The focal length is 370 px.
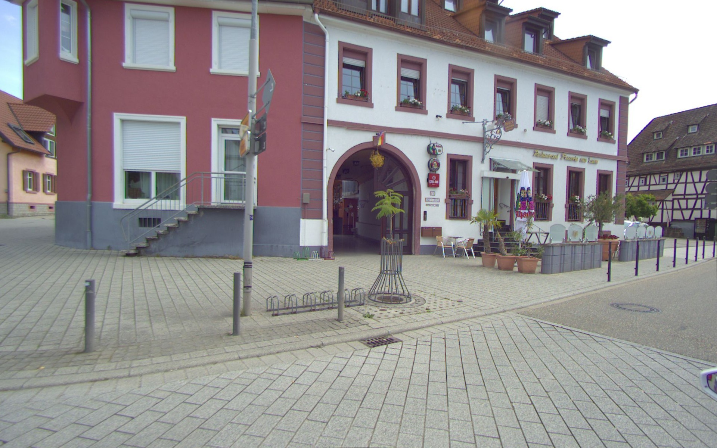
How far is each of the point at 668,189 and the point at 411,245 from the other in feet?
118

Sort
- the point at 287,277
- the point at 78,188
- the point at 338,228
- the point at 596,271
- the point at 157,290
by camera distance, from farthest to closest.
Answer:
the point at 338,228, the point at 78,188, the point at 596,271, the point at 287,277, the point at 157,290

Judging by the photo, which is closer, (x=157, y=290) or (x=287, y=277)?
(x=157, y=290)

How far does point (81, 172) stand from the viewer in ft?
36.9

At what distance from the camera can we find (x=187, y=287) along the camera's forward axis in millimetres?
6873

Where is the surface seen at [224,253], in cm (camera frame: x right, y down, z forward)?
(-403, 75, 1081)

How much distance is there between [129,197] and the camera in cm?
1165

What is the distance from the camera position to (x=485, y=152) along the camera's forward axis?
15.2 metres

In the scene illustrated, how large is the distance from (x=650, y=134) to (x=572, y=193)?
105ft

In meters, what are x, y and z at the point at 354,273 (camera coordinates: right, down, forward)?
(-0.17, 1.09, 8.94)

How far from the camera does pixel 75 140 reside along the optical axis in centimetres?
1143

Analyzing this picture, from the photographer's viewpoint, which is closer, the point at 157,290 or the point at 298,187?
the point at 157,290

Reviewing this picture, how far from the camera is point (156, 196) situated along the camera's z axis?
470 inches

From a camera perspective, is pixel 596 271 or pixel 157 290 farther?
pixel 596 271

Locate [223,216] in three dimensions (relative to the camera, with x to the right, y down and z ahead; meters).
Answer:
(-4.03, -0.28, 10.73)

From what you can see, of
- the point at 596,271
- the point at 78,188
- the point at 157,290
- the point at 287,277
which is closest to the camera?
the point at 157,290

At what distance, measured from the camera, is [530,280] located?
8.94 meters

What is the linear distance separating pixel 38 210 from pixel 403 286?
34.4 meters

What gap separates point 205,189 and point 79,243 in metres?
4.08

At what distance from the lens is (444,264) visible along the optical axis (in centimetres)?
1094

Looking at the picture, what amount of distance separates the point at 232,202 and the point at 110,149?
12.9 feet

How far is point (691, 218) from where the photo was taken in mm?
33685

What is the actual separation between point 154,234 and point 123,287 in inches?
170
